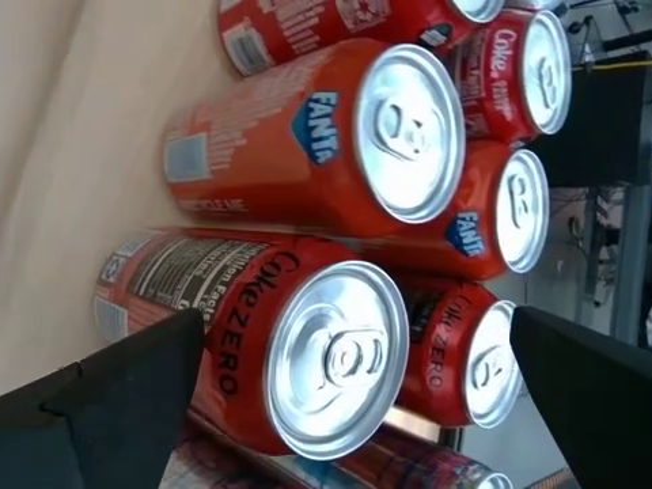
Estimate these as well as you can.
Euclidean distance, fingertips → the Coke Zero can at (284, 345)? I estimate 2.1 centimeters.
